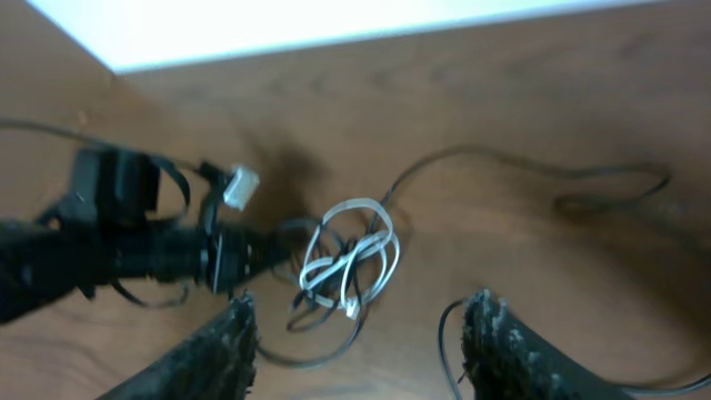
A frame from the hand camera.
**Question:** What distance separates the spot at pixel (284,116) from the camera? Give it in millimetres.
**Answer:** Around 603 millimetres.

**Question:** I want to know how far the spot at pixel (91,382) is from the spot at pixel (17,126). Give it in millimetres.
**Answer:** Around 557 millimetres.

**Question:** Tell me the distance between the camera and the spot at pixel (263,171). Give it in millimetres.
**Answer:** Around 565 millimetres.

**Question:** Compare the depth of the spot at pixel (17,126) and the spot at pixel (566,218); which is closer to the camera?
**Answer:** The spot at pixel (566,218).

